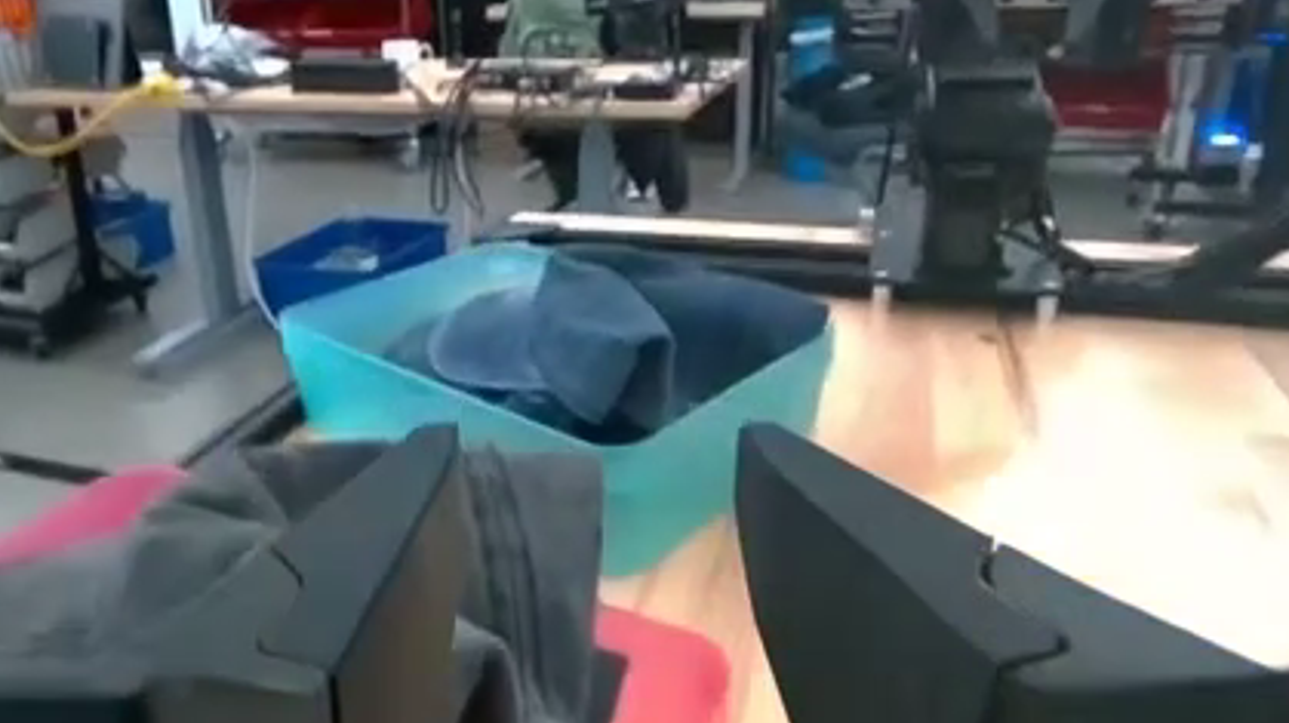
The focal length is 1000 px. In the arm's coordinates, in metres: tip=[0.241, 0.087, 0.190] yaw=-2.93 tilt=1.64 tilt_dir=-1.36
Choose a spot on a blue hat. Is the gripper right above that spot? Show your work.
Blue hat: at (564, 339)
Going straight down, the gripper lands: below the picture
Error right in the picture ≈ 0.008 m
Error up in the picture ≈ 0.330 m
Picture right, in the arm's axes = (cos(yaw), sin(yaw)) = (cos(-2.93), sin(-2.93)) = (-0.978, -0.210)
Picture up, in the arm's axes = (-sin(yaw), cos(yaw)) = (0.210, -0.978)
Move = error right * picture right + error up * picture up = 0.008 * (-0.978, -0.210) + 0.330 * (0.210, -0.978) = (0.061, -0.324) m
Target = tip + move = (0.241, 0.087) + (0.061, -0.324) = (0.302, -0.237) m
Length of the move = sqrt(0.061^2 + (-0.324)^2) = 0.330 m
Lined up (within 0.02 m)? 0.330 >= 0.02, so no
